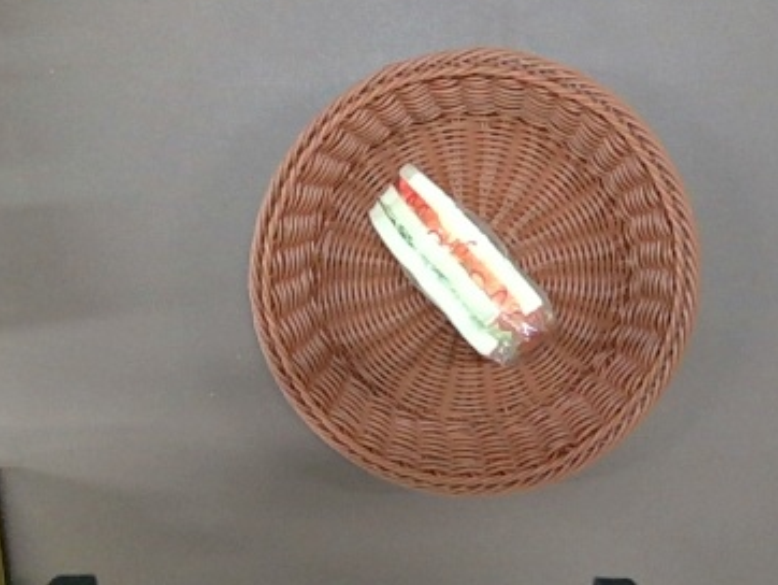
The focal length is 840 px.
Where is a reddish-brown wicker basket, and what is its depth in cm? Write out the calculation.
Location: (521, 138)
Edges: (317, 431), (633, 114)
Apparent size = √((633 − 317)² + (431 − 114)²) = 448 px
True size ≈ 29.1 cm
Depth = focal length × true size ÷ apparent size = 840 × 29.1 ÷ 448 = 54.6 cm
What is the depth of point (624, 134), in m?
0.525
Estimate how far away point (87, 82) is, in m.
0.583
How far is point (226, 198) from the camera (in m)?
0.594
